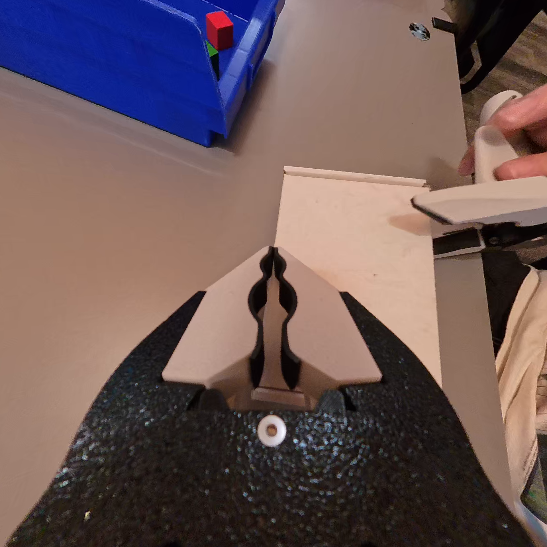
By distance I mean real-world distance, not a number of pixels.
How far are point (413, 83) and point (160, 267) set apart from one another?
397 mm

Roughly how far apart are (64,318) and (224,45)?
0.306 meters

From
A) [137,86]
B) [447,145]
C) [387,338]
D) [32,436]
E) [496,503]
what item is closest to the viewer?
[496,503]

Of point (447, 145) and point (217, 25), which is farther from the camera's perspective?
point (447, 145)

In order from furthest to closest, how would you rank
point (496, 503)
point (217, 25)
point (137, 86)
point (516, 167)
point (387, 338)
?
point (217, 25) → point (137, 86) → point (516, 167) → point (387, 338) → point (496, 503)

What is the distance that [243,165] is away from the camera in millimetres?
224

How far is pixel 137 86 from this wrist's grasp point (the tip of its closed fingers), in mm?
162

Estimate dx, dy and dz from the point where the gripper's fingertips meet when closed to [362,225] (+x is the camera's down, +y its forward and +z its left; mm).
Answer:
(-19, 5, -61)

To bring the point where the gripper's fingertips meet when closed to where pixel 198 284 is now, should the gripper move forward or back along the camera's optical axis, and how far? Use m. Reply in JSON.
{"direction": "forward", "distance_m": 0.035}

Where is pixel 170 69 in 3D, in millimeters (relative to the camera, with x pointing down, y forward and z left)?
(-133, 150, 67)

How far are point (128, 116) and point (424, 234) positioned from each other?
0.265 m

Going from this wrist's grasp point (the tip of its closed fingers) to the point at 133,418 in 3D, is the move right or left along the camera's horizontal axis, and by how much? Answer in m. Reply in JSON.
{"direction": "left", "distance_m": 0.034}

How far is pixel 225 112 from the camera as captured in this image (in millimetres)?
172

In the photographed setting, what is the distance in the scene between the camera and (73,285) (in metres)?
0.168

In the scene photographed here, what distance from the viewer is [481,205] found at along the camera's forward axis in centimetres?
11.8

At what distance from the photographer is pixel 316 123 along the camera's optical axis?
0.842ft

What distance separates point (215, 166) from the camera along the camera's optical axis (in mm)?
217

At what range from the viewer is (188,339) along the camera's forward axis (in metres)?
0.076

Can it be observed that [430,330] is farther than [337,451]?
Yes

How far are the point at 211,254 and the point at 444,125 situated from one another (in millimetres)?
347

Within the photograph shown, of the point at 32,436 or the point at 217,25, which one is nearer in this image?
the point at 32,436

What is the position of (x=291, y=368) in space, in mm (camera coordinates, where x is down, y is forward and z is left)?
(30, 73, -6)

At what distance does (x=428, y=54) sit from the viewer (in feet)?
1.097

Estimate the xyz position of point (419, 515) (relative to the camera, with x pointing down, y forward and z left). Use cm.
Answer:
(4.2, 3.9, -2.5)

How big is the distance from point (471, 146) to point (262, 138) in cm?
17.6

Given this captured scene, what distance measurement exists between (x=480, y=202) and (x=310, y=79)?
25.5 centimetres

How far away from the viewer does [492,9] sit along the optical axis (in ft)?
2.032
